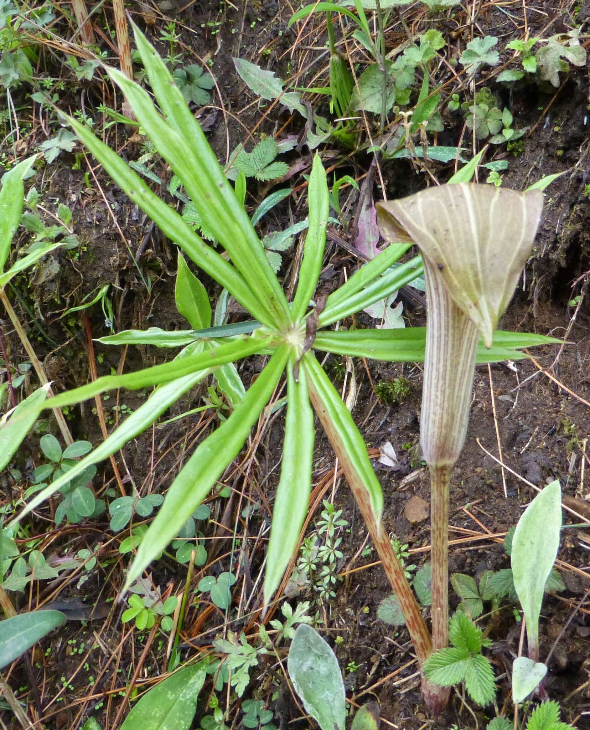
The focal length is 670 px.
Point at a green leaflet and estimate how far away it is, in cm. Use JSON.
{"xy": [201, 175], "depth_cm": 26.2}
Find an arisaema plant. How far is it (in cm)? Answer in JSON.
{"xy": [259, 335], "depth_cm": 26.4}
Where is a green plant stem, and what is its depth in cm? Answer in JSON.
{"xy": [378, 539], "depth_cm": 26.4}
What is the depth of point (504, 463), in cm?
37.8
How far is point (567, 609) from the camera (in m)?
0.33
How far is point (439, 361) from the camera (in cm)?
22.6
